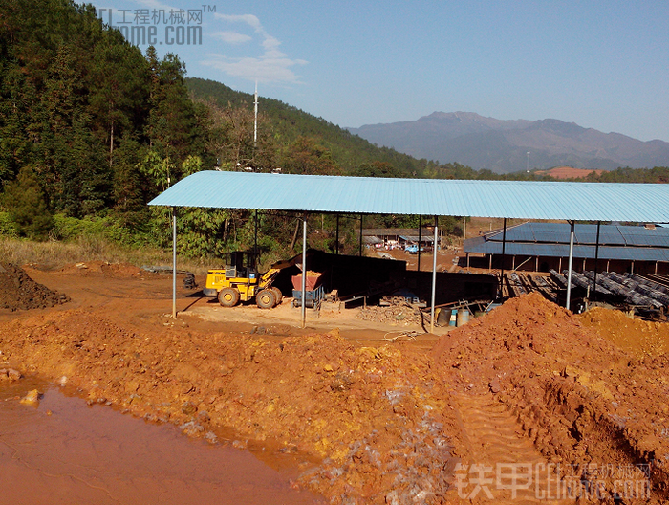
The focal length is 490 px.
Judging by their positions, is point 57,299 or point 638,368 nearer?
point 638,368

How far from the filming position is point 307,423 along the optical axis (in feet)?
32.7

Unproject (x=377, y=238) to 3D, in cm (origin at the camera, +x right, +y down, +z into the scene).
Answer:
(458, -146, 5169)

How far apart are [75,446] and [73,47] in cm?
3987

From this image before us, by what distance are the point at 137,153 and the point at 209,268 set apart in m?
12.8

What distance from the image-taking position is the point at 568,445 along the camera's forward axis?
860 cm

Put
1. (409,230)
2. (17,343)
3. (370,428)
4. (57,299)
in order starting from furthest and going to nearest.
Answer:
(409,230), (57,299), (17,343), (370,428)

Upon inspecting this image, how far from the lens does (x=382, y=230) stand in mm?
52219

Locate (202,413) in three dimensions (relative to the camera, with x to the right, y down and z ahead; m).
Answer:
(-2.88, 3.50, 10.66)

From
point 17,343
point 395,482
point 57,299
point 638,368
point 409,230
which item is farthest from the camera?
point 409,230

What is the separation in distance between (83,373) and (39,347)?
235 centimetres

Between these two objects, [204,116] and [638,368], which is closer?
[638,368]

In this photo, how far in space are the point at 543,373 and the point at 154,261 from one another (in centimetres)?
2519

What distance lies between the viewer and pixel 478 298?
1998cm

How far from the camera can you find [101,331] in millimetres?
15195

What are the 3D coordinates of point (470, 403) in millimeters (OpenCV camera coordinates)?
(3002, 3318, 10805)

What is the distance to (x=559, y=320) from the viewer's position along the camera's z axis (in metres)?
13.2

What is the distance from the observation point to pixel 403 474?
8.15 meters

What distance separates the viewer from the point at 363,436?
9.27 meters

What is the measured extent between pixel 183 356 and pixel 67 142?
29958 mm

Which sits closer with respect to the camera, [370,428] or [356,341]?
[370,428]

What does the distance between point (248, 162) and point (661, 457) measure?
3704cm

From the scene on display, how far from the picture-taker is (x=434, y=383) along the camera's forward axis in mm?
11453
